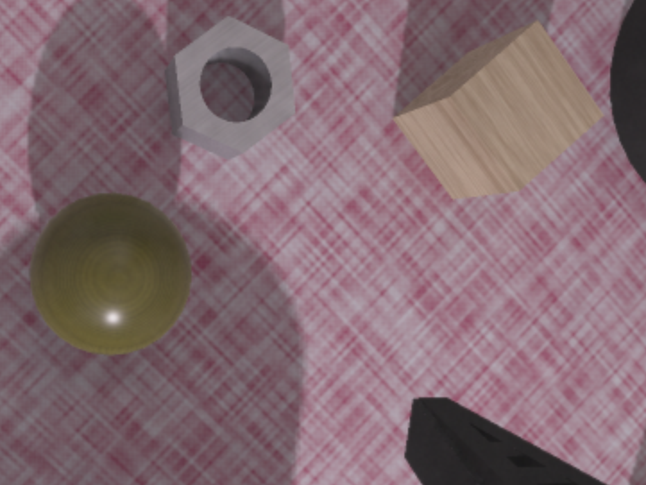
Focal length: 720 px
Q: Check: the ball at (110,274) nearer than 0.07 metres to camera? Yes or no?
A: No.
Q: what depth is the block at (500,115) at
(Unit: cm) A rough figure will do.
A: 21 centimetres.
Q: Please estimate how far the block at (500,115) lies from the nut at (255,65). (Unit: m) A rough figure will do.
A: 0.07 metres.
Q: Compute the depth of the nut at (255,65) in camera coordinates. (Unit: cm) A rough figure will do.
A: 21 centimetres.
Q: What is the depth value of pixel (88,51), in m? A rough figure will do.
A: 0.20 metres.
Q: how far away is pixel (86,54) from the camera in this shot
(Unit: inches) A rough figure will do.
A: 8 inches.
